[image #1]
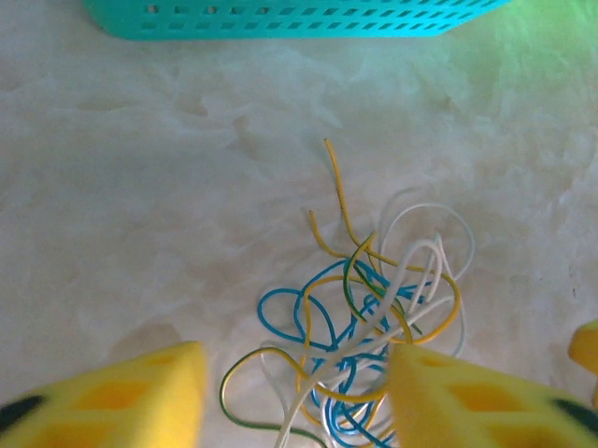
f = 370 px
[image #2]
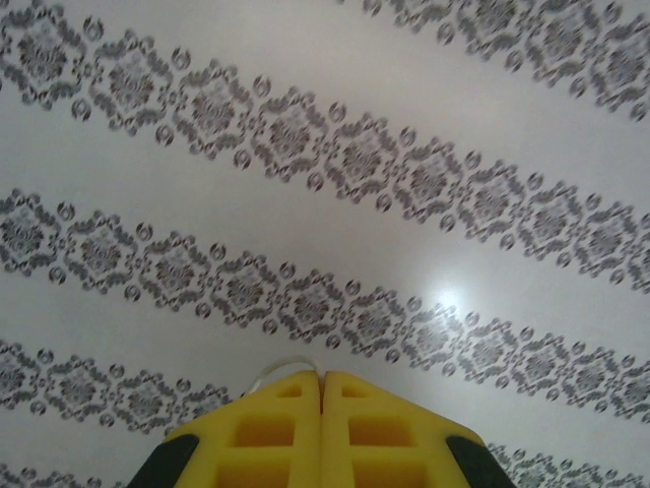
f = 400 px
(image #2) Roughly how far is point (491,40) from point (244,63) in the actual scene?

Around 0.188 metres, point to point.

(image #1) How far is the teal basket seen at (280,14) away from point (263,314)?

Around 0.127 metres.

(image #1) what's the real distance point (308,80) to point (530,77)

They're about 0.186 metres apart.

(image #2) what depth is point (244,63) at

Its depth is about 0.290 metres.

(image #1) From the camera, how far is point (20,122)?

0.135 metres, roughly.

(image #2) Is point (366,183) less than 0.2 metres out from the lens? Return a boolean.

false

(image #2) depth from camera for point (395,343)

About 0.372 metres from the camera.

